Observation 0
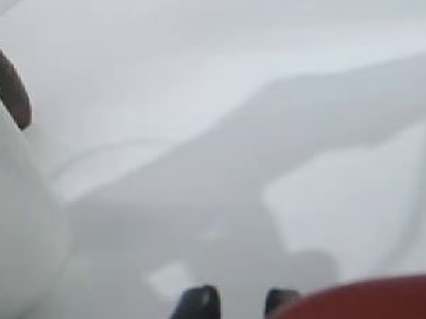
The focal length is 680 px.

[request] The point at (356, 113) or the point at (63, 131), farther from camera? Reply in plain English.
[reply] Looks like the point at (63, 131).
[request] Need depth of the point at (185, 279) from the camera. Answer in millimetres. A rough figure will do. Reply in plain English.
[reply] Somewhere near 271 mm.
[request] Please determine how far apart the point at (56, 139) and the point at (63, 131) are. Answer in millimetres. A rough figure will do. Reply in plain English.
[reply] Around 8 mm, point to point.
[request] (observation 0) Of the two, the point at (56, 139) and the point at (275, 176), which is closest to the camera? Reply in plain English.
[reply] That's the point at (275, 176).
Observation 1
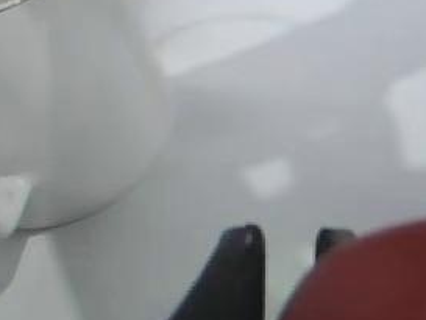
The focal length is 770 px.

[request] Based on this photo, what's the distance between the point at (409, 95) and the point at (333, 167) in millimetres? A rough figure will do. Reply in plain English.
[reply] About 46 mm, straight-line.
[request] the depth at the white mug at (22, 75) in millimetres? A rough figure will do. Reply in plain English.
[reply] About 244 mm.
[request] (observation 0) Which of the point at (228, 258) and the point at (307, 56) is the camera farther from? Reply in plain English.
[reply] I think the point at (307, 56).
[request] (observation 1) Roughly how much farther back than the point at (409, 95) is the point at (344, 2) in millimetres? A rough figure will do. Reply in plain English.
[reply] 61 mm farther.
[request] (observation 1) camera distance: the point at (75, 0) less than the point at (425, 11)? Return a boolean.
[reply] true
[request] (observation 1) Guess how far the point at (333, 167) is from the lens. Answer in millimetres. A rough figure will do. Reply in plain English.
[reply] The camera is 270 mm from the point at (333, 167).
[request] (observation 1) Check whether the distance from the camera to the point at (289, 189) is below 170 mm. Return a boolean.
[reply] false
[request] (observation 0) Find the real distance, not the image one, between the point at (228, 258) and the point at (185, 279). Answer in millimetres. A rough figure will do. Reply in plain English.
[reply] I'd say 19 mm.
